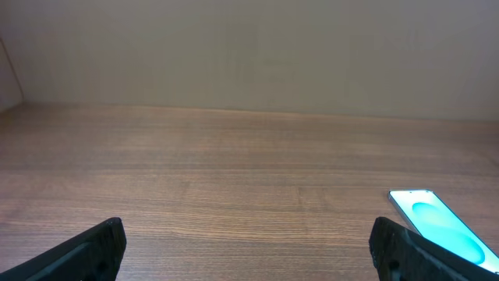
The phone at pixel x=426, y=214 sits 345 mm from the gripper's fingertips.
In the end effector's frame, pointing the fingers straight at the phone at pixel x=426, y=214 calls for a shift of 238 mm to the right and 164 mm down.
